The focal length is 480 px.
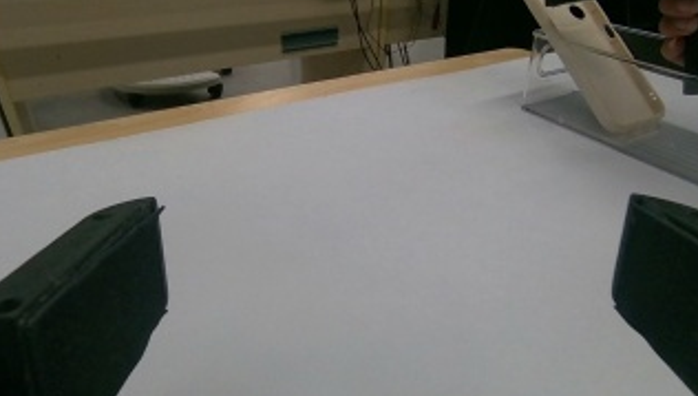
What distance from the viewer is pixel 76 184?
32.8cm

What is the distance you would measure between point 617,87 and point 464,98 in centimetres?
13.7

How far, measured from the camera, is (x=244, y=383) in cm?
20.1

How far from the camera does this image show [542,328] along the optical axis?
231 millimetres

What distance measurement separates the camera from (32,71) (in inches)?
48.04

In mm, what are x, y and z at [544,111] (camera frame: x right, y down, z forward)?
(185, -82, 456)

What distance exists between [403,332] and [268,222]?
0.377ft

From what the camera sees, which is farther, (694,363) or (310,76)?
(310,76)

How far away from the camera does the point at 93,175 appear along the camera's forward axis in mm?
340

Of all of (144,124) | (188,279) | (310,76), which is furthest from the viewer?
(310,76)

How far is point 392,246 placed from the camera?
0.923 feet

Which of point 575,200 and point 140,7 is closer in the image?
point 575,200

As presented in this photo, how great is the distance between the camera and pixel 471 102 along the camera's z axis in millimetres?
481

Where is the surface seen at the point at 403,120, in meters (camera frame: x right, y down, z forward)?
(0.049, -0.071, 0.437)

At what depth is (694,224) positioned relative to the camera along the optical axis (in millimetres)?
84

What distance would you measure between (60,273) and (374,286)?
0.653 feet

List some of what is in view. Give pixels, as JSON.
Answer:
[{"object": "clear plastic stand", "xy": [665, 142]}, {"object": "beige phone case", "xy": [599, 63]}]

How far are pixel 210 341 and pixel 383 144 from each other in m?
0.23
